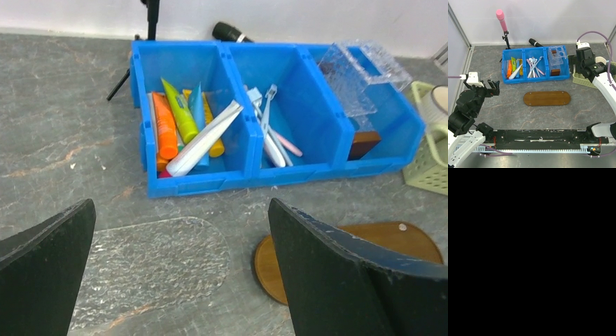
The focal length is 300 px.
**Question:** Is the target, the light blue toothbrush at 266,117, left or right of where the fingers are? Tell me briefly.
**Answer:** That's right.

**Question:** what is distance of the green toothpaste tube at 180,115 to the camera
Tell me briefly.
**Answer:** Around 48.2cm.

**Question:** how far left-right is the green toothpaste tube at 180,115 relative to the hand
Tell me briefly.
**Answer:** About 0.3cm left.

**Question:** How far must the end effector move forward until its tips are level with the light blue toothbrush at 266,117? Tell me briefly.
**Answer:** Approx. 32.6cm.

